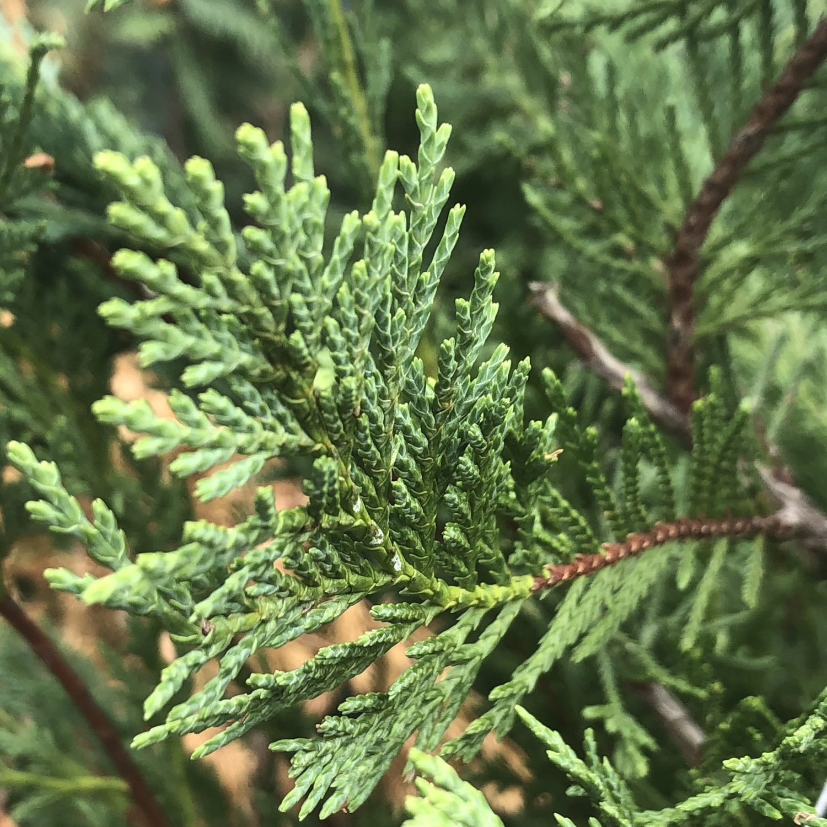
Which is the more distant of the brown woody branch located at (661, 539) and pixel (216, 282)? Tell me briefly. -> The brown woody branch located at (661, 539) sits farther back.
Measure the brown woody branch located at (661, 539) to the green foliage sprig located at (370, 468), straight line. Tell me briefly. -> Roughly 5.0 cm in a straight line.
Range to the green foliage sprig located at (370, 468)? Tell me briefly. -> Approximately 11.2 cm.
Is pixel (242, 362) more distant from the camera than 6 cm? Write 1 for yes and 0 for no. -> 1
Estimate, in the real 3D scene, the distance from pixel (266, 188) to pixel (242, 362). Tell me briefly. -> I'd say 1.7 cm.
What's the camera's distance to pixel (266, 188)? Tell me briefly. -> Around 9.7 cm.
